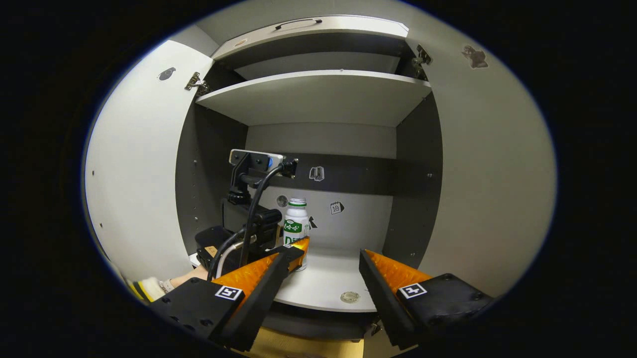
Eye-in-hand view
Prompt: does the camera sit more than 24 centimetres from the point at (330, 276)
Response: yes

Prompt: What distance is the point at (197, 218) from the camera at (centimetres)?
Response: 31.0 centimetres

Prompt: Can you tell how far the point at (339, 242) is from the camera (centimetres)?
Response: 46.3 centimetres

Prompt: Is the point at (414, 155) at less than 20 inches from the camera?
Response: yes

